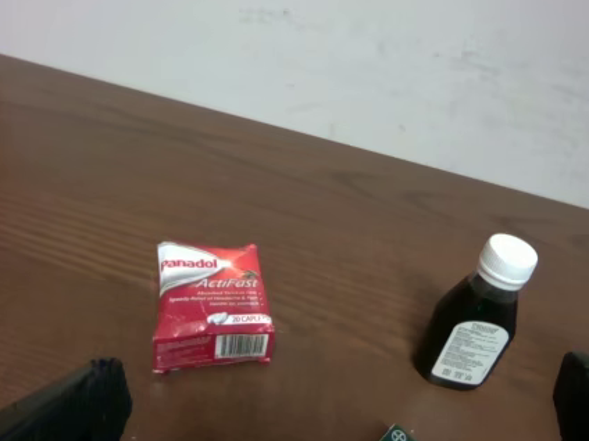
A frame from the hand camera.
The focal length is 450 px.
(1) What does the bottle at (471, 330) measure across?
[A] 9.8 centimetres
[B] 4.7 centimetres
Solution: [B] 4.7 centimetres
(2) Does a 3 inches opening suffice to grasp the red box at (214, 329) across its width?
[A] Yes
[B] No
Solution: [A] Yes
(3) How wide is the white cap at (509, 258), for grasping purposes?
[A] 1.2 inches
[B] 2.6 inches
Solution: [A] 1.2 inches
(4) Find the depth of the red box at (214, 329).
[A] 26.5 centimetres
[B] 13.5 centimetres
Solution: [A] 26.5 centimetres
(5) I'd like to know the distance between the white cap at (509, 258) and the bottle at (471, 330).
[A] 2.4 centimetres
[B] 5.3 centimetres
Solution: [B] 5.3 centimetres
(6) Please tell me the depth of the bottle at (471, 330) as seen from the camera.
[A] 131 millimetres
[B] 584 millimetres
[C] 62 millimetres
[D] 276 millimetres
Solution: [D] 276 millimetres
